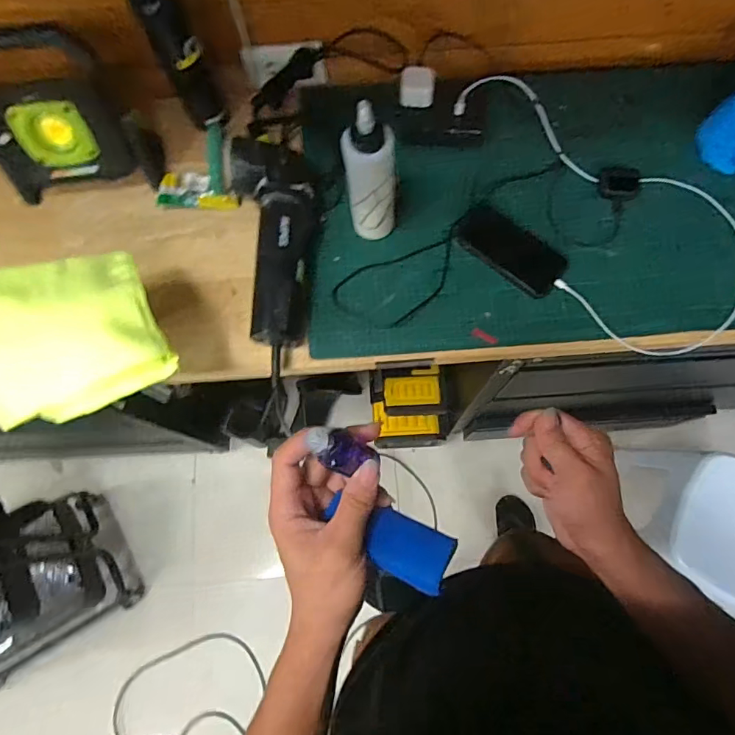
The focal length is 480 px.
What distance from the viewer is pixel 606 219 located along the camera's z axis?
69.2 centimetres

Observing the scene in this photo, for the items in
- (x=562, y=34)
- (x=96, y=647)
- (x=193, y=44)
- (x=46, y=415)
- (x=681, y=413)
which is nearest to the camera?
(x=46, y=415)

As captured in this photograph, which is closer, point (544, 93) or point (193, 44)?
point (193, 44)

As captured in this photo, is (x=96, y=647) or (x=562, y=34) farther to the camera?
(x=96, y=647)

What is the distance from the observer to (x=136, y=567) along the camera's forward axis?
1.438 m

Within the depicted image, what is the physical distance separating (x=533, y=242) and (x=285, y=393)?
3.211 feet

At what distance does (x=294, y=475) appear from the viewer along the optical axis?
345 millimetres

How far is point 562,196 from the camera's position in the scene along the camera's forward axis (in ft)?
2.303

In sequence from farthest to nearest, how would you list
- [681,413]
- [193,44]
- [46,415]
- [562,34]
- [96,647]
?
[96,647] > [681,413] > [562,34] > [193,44] > [46,415]

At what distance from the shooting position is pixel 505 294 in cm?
67.6

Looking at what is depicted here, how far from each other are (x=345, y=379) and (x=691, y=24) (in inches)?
41.21

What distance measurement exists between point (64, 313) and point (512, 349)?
0.535 m

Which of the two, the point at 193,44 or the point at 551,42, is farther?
the point at 551,42

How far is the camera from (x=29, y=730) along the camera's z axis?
141.4 cm

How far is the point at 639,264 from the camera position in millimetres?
682

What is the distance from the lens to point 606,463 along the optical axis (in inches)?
15.39

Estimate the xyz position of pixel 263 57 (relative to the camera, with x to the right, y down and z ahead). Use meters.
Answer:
(-0.155, -0.466, 0.766)

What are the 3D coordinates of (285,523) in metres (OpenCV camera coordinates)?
(-0.057, 0.110, 0.339)

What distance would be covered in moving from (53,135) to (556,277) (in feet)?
2.259

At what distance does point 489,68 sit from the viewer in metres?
0.788

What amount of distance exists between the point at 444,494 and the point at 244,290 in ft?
3.092

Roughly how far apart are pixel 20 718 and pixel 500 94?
6.371 ft

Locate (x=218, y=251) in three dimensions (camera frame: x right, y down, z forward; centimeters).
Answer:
(-21.3, -16.5, 72.3)
